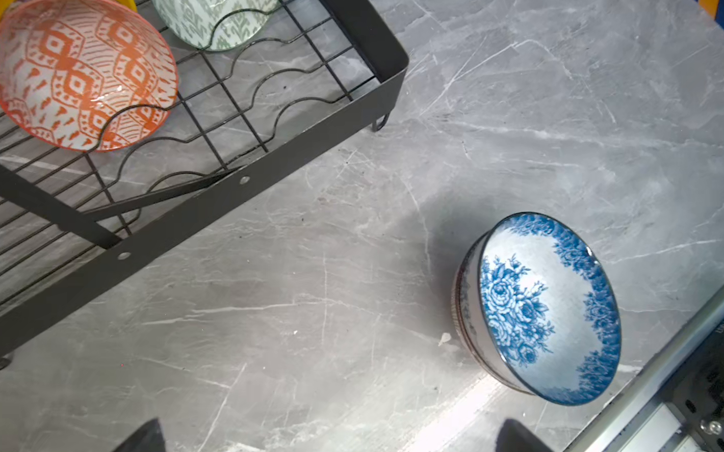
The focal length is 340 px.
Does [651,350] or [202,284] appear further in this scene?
[651,350]

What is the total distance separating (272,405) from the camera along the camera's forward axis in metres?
0.26

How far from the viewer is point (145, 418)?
0.806 feet

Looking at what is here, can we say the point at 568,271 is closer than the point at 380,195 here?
Yes

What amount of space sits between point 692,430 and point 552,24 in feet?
1.27

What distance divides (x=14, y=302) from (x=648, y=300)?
549 mm

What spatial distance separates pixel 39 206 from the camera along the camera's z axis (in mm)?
151

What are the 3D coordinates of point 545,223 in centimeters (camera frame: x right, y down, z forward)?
(13.2, 0.0, 26.2)

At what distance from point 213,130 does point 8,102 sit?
0.454ft

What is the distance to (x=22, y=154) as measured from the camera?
279 millimetres

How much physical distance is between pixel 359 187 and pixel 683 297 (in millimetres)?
314

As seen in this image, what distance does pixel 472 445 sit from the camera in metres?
0.28

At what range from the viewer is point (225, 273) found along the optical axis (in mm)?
283

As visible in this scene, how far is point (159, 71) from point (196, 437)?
0.915ft

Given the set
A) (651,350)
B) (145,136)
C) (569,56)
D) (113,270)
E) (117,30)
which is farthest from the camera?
(569,56)

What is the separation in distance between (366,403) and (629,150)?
0.35 meters

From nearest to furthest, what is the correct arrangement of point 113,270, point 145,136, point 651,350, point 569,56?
1. point 113,270
2. point 145,136
3. point 651,350
4. point 569,56

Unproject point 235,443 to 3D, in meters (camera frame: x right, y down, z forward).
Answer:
(-0.100, 0.159, 0.251)

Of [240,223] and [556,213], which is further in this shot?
[556,213]

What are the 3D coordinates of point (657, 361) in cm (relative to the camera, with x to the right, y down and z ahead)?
(25.9, 11.3, 32.1)

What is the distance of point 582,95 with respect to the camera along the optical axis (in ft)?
1.27

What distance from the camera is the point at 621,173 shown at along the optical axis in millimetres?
367

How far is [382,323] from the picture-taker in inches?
11.53
